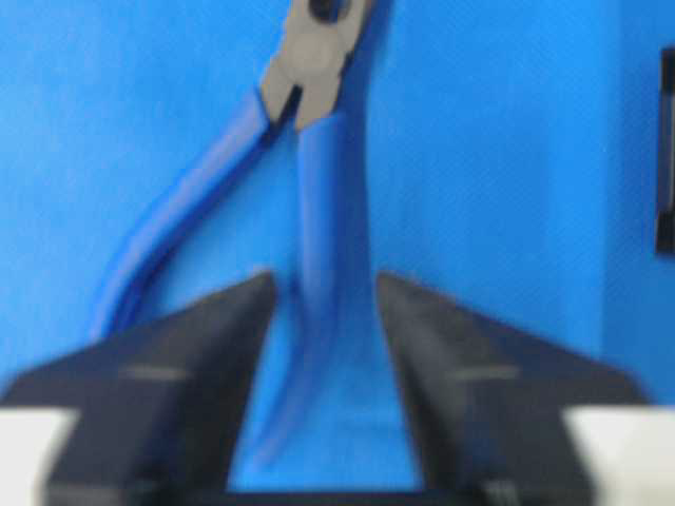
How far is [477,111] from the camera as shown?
0.151 m

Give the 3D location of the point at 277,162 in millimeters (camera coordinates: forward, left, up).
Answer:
(155, 13, 23)

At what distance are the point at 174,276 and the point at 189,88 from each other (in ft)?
0.143

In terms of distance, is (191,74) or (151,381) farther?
(191,74)

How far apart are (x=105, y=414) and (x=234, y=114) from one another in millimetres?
83

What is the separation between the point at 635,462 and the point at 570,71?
96 mm

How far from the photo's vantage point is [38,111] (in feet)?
0.517

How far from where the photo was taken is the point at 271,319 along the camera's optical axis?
15.3 centimetres

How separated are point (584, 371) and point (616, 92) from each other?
8.1 centimetres

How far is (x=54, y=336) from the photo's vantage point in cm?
16.7

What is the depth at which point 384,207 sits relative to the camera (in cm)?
15.7

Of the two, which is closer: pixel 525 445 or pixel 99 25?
pixel 525 445

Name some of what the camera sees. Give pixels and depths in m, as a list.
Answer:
- nipper [322, 158]: 0.145 m

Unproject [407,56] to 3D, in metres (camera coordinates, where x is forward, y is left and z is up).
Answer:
(0.150, -0.016, 0.045)

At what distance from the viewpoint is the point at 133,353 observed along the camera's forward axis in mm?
97

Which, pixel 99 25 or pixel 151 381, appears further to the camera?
pixel 99 25

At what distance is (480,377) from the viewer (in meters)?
0.090

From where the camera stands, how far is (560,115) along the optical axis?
149 mm
